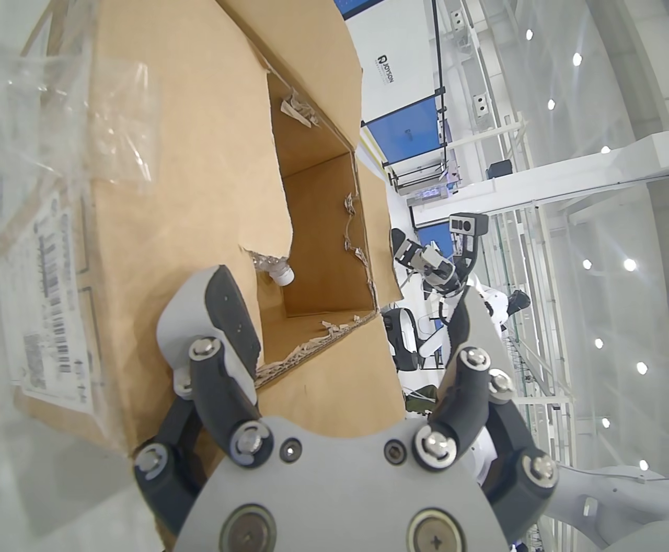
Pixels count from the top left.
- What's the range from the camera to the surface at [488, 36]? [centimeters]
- Around 602.1 centimeters.
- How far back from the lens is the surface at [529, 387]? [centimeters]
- I'd say 734.5 centimeters.
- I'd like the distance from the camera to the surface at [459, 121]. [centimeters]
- It's 629.6 centimeters away.
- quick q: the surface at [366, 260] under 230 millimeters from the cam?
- No
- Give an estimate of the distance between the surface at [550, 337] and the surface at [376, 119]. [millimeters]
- That's roughly 7679 millimeters.
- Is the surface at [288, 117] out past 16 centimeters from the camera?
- Yes
